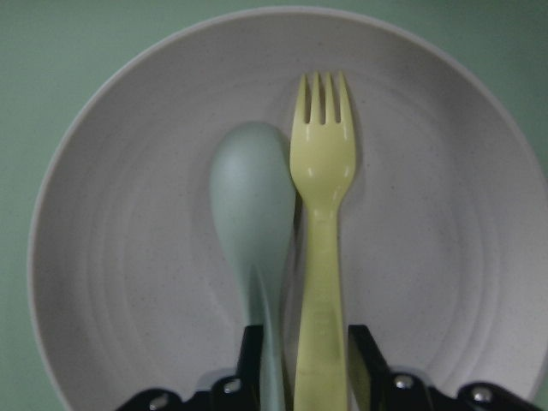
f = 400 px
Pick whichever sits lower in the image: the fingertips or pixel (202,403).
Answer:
pixel (202,403)
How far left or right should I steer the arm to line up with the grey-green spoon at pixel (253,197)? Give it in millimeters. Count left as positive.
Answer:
21
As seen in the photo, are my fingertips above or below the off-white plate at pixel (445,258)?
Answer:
below
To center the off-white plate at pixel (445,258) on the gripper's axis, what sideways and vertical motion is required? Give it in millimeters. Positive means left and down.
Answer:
[-61, -35]
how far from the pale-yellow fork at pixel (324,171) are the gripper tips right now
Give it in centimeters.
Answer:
7.2
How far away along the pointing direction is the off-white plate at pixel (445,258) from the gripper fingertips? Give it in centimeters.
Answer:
1.4
